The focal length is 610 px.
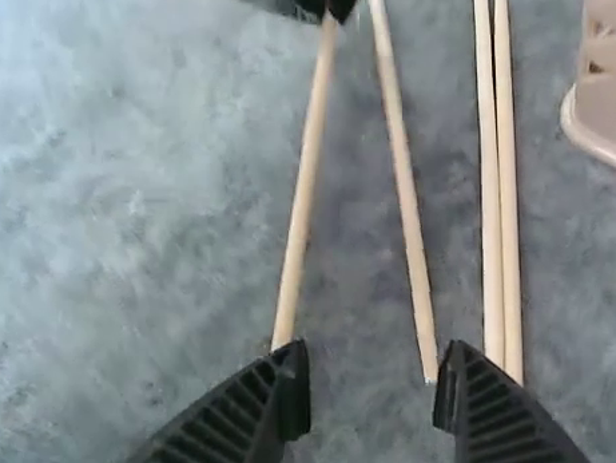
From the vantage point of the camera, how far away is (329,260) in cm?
22.1

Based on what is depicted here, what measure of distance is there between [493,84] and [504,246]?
70 millimetres

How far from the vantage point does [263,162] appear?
0.243 m

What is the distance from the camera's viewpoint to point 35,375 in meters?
0.236

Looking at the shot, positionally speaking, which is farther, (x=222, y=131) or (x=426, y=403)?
(x=222, y=131)

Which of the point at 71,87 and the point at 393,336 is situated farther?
the point at 71,87

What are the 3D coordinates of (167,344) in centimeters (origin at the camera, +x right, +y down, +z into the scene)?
(-5.1, 4.1, 22.4)

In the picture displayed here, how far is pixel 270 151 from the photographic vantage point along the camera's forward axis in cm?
24.4

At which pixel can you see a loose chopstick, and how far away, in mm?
(398, 169), 226 mm

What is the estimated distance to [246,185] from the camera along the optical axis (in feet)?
0.790

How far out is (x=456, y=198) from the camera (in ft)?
0.714

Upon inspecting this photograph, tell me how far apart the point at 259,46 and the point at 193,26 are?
0.130 ft

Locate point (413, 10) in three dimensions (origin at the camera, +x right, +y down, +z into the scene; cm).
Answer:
(4.5, -9.5, 26.2)

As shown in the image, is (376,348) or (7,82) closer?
(376,348)

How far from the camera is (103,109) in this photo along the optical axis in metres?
0.283

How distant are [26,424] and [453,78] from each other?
0.209 meters

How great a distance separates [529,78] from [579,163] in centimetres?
4.2

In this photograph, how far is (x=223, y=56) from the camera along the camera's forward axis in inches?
10.73
